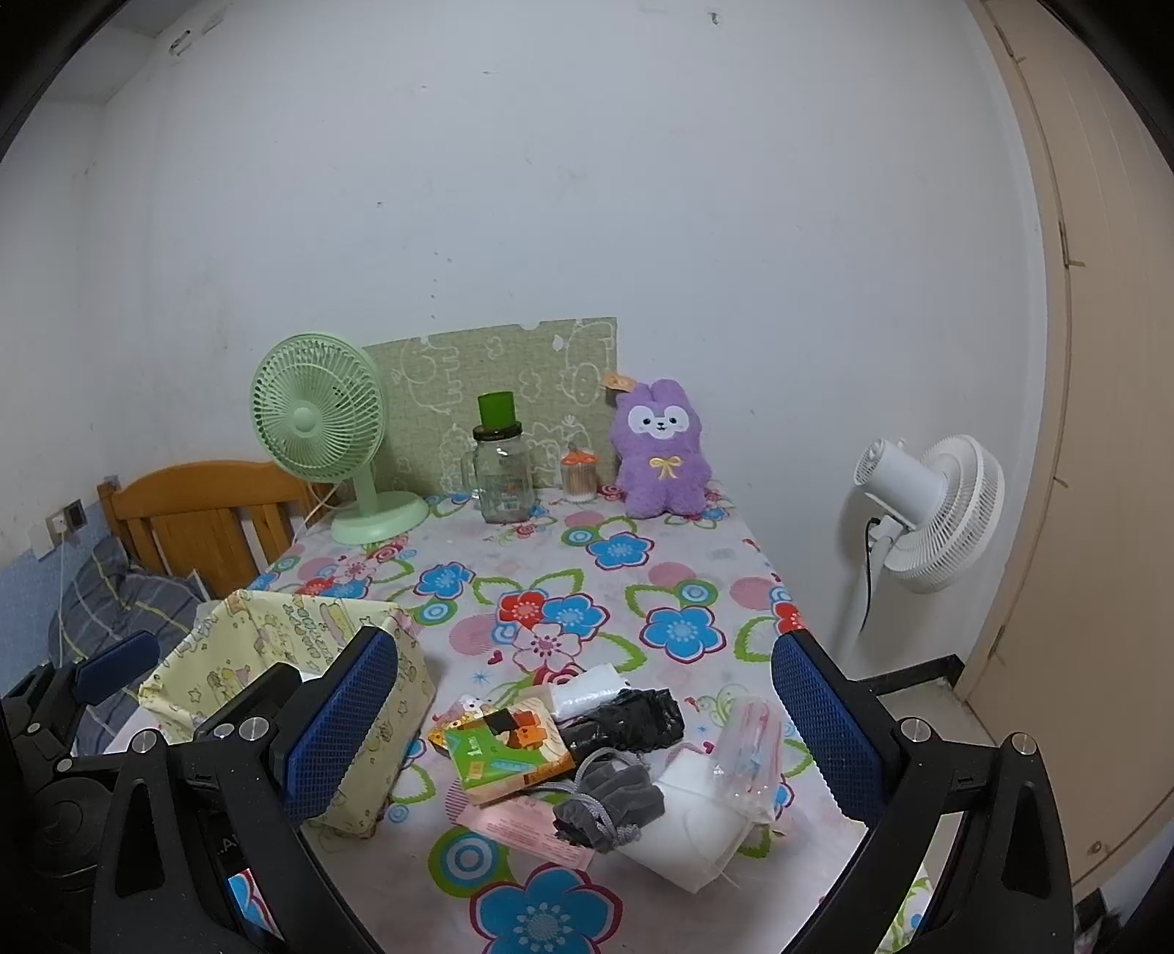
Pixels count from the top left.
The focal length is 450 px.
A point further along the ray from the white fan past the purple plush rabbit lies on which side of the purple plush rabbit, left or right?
left

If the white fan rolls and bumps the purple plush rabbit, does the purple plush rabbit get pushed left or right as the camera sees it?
left

